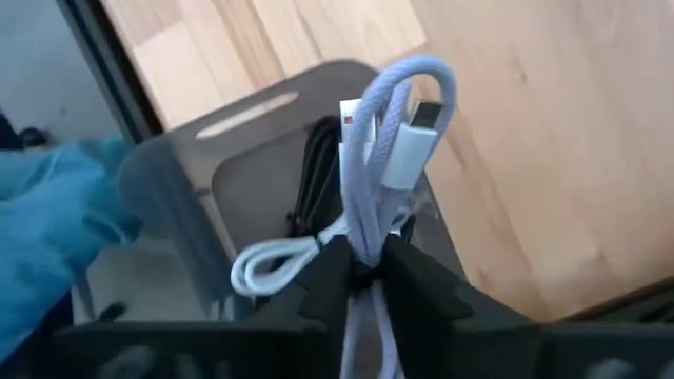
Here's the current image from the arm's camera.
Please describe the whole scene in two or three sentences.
Black gripper jaws at the bottom hold a folded pale lavender cable with its plugs showing. Behind it, a grey container holding black and white cables sits on a light wood surface. Something bright blue and wrinkled is at the left edge.
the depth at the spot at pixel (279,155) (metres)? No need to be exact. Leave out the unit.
0.21
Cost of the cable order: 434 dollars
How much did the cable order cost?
434 dollars
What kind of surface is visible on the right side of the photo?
A light wooden surface
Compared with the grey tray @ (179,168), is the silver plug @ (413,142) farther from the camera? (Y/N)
N
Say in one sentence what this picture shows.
A black gripper holds a bundled pale lavender cable above a grey container with more cables in it.
